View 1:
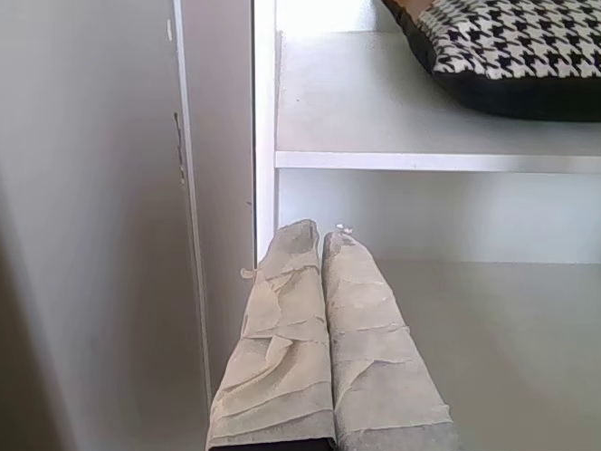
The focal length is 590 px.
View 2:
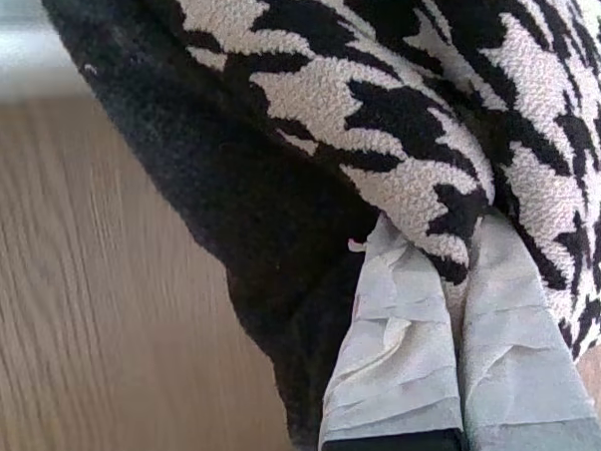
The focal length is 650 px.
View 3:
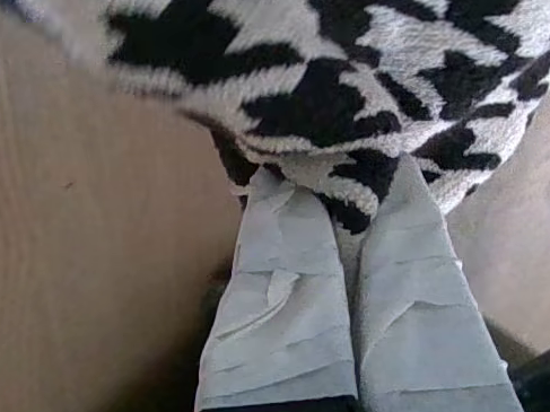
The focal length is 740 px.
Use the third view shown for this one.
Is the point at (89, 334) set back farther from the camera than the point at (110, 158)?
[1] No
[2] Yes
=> 2
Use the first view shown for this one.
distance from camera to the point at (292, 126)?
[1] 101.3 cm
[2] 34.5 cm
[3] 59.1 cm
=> 3
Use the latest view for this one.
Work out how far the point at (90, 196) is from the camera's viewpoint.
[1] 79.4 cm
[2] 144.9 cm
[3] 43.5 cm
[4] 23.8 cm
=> 3
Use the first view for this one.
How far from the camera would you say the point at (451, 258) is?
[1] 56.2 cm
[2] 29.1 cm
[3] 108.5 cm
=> 3
